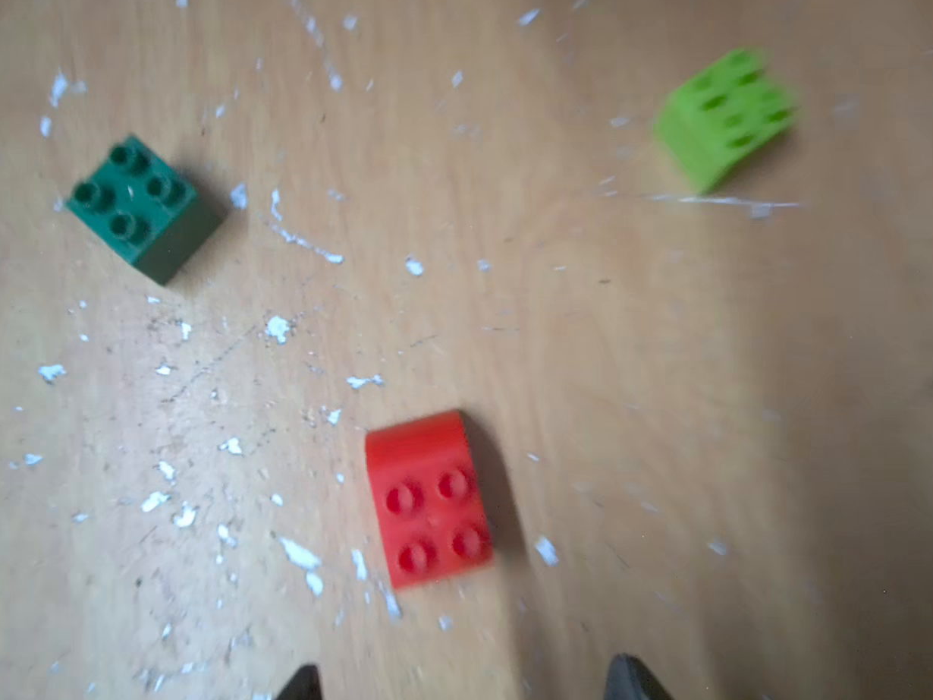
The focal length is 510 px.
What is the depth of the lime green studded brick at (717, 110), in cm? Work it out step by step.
True size ~ 3.1 cm
Edges: (692, 78), (751, 152)
Apparent size = sqrt((751 - 692)**2 + (152 - 78)**2) = 95 px
Depth = focal length * true size / apparent size = 510 * 3.1 / 95 = 16.6 cm
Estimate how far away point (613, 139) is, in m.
0.196
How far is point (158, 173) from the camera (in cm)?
16.6
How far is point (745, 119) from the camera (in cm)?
17.4
